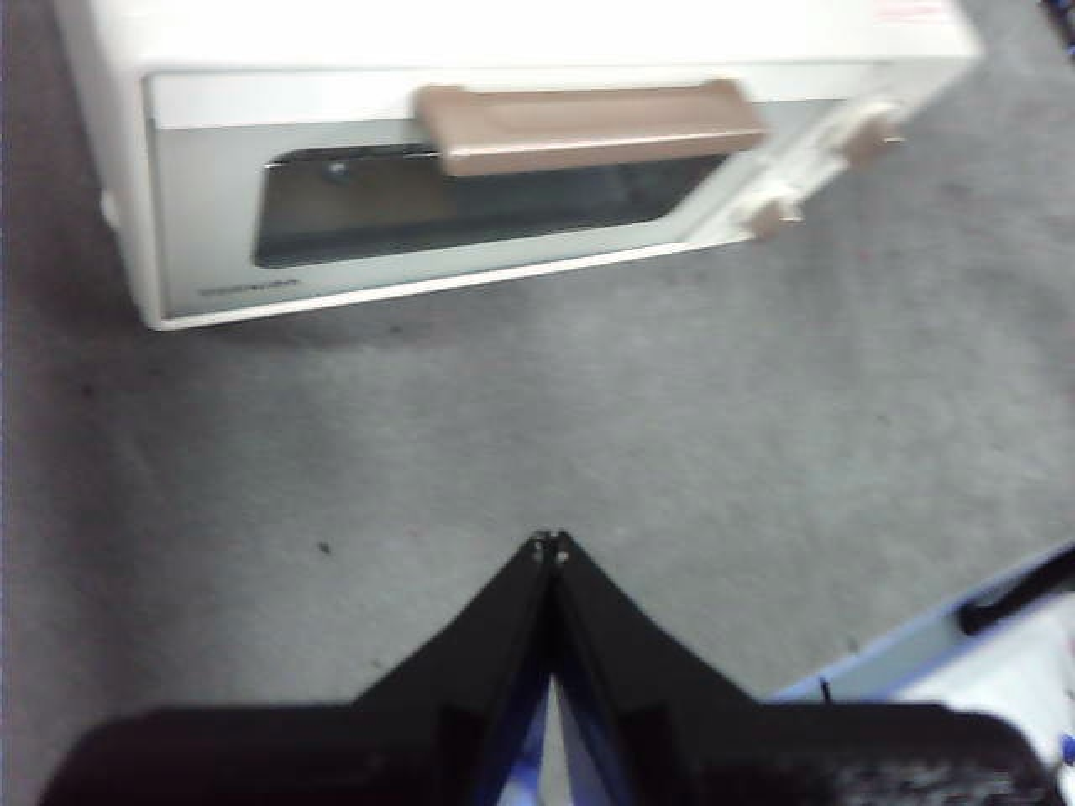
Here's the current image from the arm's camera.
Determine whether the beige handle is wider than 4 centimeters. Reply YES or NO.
NO

